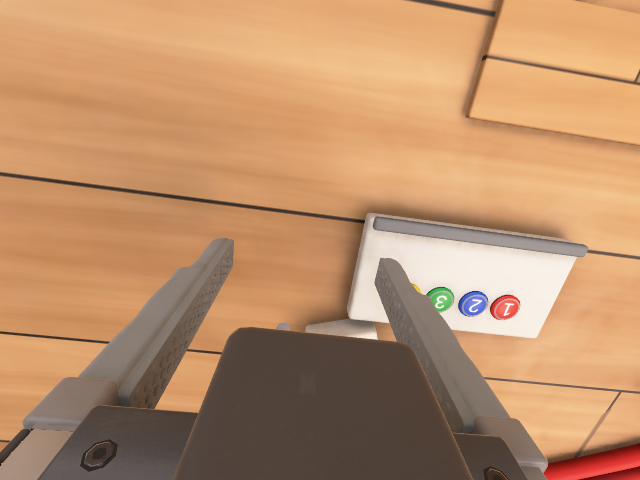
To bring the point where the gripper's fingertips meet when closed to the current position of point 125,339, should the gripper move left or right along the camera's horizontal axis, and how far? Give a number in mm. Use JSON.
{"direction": "left", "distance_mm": 47}

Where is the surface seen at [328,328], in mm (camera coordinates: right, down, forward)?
(6, 63, 213)

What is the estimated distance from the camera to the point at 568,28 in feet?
0.499

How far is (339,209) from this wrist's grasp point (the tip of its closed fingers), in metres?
0.044

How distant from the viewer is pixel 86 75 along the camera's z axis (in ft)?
0.524

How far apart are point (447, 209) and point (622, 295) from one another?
156 mm

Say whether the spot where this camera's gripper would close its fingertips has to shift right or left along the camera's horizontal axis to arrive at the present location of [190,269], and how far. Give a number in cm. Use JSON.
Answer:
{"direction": "left", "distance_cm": 4.6}

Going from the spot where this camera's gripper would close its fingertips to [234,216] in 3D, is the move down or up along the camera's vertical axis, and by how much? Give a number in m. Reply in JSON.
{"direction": "up", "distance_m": 0.027}

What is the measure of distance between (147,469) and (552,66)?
22.7cm

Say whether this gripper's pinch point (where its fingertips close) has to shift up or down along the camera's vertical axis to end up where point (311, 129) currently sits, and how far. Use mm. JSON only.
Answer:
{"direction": "up", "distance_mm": 76}

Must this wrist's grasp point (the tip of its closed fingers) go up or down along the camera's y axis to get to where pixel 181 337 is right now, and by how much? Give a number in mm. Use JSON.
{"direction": "down", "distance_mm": 19}

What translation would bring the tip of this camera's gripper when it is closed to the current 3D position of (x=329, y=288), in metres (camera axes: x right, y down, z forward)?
(0.014, 0.022, 0.044)

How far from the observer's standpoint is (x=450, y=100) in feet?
0.554

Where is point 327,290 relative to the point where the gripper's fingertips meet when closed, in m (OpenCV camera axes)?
(0.013, 0.024, 0.044)

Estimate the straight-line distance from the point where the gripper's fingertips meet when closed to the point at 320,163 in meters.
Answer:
0.060

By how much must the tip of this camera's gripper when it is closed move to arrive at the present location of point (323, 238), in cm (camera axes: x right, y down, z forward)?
(1.0, -1.3, 3.0)

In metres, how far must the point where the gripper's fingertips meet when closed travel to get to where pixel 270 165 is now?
0.062

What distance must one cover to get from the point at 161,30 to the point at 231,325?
18.5 cm

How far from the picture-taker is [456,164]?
182 mm

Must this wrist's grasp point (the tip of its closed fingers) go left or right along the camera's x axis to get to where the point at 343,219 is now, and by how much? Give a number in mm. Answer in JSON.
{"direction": "right", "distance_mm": 23}
